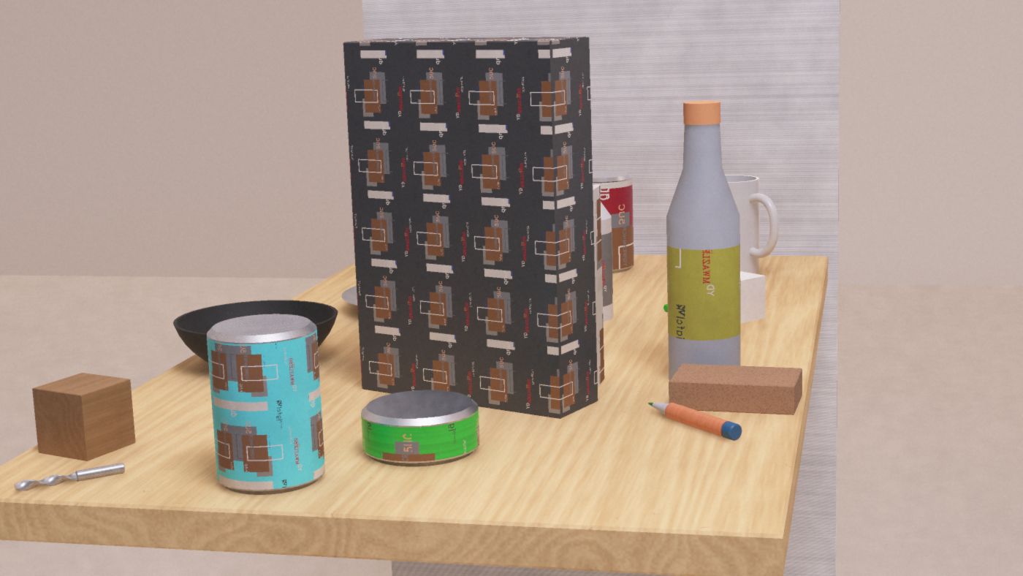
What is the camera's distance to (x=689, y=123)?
1256 millimetres

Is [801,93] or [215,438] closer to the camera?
[215,438]

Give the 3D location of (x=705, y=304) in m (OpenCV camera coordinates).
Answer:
(0.157, 0.013, 1.264)

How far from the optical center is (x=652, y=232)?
6.345 ft

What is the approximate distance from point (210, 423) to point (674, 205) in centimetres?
41.0

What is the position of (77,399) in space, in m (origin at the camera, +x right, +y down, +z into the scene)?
(-0.315, 0.081, 1.130)

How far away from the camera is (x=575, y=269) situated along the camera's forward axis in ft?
3.947

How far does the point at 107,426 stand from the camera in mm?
1152

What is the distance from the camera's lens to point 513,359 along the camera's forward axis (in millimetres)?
1217

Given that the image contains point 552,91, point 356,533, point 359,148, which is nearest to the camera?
point 356,533

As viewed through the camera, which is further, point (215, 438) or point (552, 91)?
point (552, 91)

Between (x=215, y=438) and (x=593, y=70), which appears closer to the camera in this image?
(x=215, y=438)

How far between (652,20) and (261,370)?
0.992m

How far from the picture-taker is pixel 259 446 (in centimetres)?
103.8

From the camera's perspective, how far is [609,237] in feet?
5.013

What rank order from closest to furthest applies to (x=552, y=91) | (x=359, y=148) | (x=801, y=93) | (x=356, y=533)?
(x=356, y=533)
(x=552, y=91)
(x=359, y=148)
(x=801, y=93)

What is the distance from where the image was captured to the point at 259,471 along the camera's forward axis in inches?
41.01

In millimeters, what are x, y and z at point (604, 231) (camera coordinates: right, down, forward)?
(91, -55, 1520)

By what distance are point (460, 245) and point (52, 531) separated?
376mm

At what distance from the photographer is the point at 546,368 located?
1201 millimetres

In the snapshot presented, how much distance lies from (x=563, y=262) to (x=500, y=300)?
0.062m

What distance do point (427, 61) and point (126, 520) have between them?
16.50 inches

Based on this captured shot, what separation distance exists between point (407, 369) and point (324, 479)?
0.714 feet
